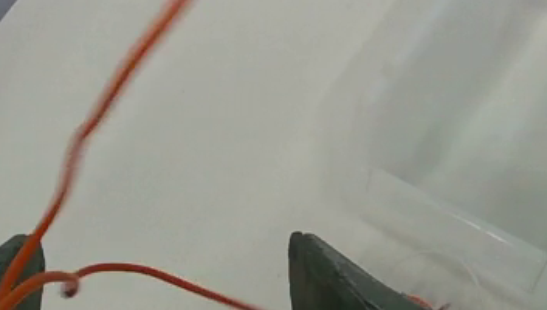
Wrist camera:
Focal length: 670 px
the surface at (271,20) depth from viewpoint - 48.6 cm.
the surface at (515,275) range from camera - 31.9 cm.
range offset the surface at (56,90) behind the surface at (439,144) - 12.6 cm.
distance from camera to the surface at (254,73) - 46.8 cm.
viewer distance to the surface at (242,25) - 49.3 cm.
